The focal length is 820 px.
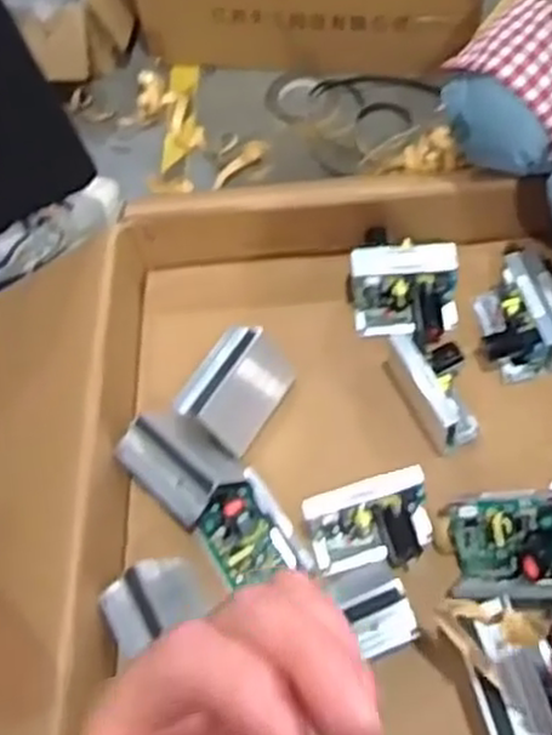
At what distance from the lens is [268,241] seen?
37.29 inches

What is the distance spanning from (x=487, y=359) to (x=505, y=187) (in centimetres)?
19.2

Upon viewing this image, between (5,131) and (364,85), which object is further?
(364,85)

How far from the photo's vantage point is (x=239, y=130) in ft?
4.257

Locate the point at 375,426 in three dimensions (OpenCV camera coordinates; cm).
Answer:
(10.6, 6.0, 86.8)

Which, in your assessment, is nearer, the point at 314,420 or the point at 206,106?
the point at 314,420

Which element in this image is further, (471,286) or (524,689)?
(471,286)

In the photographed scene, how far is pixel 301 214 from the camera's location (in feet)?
3.062

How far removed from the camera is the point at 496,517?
74.1 cm

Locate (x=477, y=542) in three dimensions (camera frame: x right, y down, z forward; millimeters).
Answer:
(185, 157, 758)

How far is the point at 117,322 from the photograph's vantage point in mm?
878

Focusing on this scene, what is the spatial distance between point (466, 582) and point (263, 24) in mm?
905

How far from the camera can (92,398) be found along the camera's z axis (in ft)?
2.648

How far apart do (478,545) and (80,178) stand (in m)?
0.690

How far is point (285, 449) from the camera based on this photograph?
86.3cm

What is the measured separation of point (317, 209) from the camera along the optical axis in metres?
0.928

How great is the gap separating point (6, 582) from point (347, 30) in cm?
92.0

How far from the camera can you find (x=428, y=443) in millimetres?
845

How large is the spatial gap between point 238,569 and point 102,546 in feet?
0.419

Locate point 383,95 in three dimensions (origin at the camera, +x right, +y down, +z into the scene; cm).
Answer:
(17.6, -44.5, 128.2)

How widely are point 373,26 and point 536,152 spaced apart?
0.561m

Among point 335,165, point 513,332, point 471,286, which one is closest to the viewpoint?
point 513,332

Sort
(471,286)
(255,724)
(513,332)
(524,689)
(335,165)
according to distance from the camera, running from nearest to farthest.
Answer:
(255,724) < (524,689) < (513,332) < (471,286) < (335,165)
